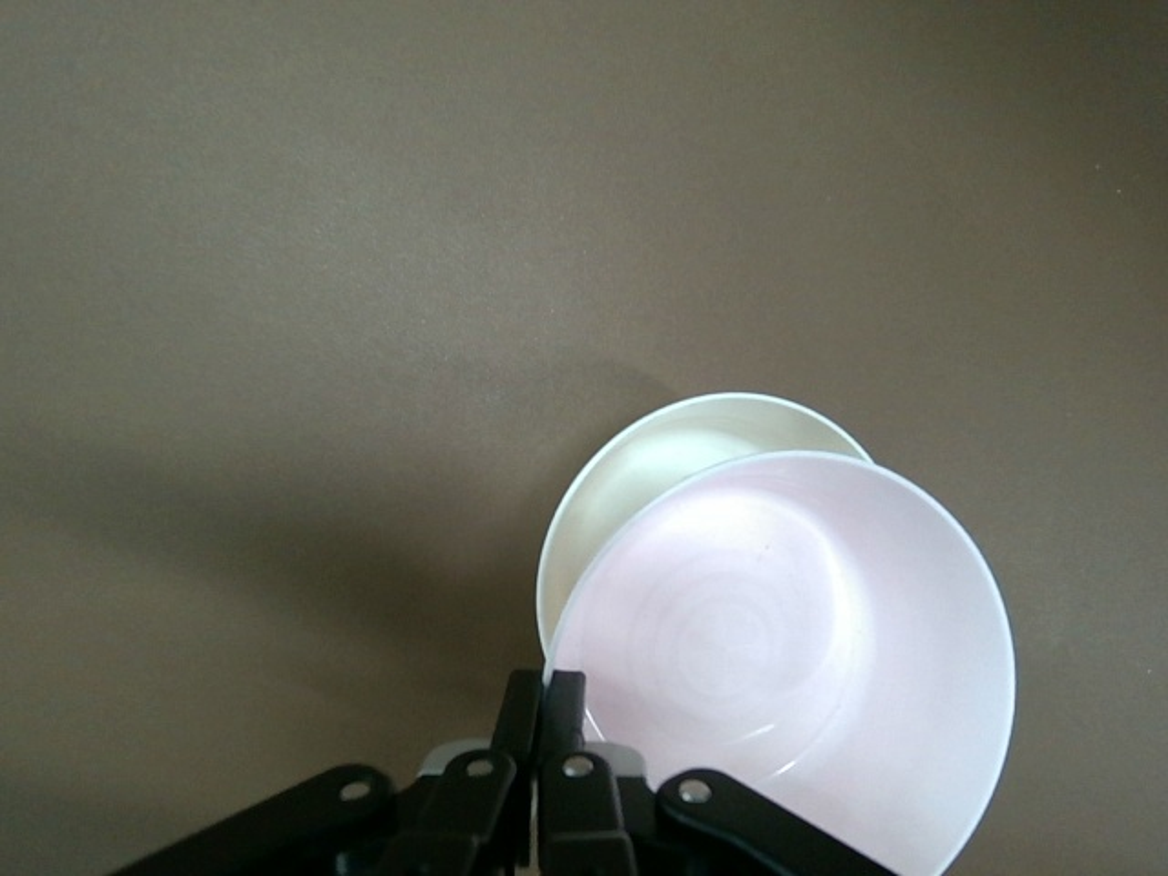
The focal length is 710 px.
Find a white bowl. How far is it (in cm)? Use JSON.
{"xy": [789, 628], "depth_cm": 20.7}
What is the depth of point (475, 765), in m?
0.12
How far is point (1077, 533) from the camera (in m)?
0.29
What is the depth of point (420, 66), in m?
0.23
